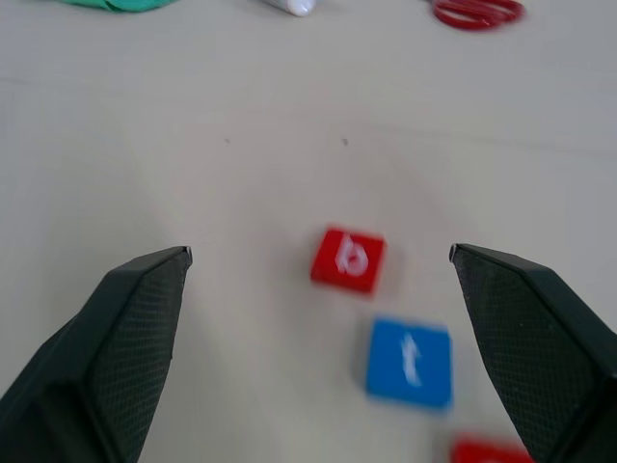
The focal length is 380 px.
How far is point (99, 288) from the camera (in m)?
0.070
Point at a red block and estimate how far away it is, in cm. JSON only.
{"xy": [348, 259], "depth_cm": 19.0}
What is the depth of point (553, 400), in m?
0.064
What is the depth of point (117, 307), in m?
0.066
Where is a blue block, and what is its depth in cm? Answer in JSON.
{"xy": [410, 357], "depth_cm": 15.5}
